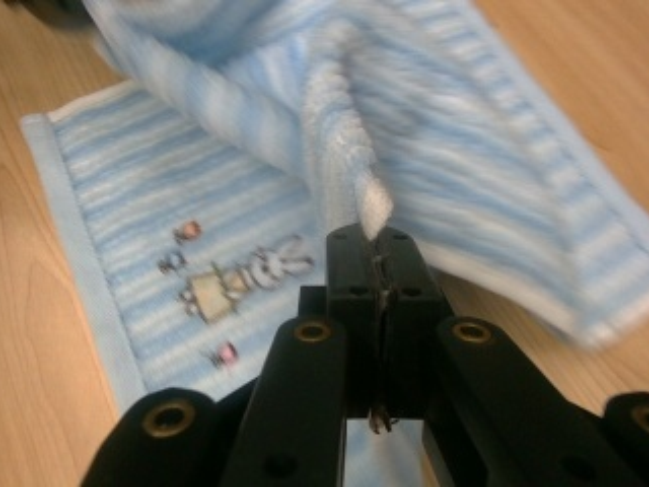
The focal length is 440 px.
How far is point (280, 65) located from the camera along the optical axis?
22.9 centimetres

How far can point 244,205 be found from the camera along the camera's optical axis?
0.220 meters

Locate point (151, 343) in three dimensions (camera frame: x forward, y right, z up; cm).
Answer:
(19.6, -7.7, -4.5)

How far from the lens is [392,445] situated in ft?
0.595

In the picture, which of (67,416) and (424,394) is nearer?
(424,394)

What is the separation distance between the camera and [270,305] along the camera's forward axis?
8.00 inches

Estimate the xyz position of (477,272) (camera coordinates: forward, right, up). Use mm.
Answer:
(196, 68, -13)

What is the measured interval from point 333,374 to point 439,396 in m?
0.023

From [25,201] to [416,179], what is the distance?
0.637 ft

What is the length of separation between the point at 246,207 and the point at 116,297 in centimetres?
7.3

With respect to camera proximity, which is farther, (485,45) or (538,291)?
(485,45)

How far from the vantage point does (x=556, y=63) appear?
0.257m

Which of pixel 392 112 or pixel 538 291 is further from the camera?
pixel 392 112

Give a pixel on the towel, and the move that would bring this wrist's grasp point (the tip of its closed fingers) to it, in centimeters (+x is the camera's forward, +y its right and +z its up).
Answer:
(459, 122), offset (11.5, 6.1, 6.9)

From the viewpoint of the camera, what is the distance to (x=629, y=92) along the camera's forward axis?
251 mm

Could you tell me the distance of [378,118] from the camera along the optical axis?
8.78 inches

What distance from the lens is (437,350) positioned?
0.071 metres

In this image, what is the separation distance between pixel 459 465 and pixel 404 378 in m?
0.017
